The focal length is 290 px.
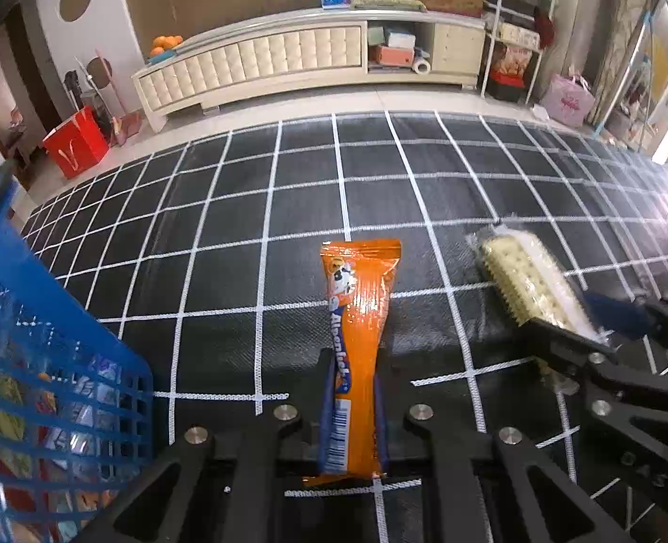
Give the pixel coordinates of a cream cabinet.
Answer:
(299, 61)

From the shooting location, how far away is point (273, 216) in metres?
0.183

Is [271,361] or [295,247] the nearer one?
[271,361]

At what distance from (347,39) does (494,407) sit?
4.482ft

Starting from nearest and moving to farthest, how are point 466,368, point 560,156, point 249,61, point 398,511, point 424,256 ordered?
point 398,511, point 466,368, point 424,256, point 560,156, point 249,61

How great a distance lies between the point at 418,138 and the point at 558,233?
13.6 centimetres

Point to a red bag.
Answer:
(75, 144)

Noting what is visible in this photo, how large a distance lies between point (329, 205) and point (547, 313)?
0.467ft

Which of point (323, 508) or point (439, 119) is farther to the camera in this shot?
point (439, 119)

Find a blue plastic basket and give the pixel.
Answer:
(37, 370)

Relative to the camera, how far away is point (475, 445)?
0.059m

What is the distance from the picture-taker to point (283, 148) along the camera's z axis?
0.741 feet

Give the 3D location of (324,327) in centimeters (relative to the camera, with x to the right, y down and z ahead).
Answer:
(-0.5, 2.7, 14.0)

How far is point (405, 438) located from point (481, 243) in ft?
0.430

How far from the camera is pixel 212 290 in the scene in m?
0.158

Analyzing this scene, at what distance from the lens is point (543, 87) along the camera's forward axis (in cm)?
100.3

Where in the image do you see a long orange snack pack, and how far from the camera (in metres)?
(357, 337), 0.098 metres

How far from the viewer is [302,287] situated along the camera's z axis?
15.3 cm

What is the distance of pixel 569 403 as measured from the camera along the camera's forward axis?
10.2cm

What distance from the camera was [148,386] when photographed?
0.397 ft

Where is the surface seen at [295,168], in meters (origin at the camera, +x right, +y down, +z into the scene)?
(-0.030, -0.077, 0.209)
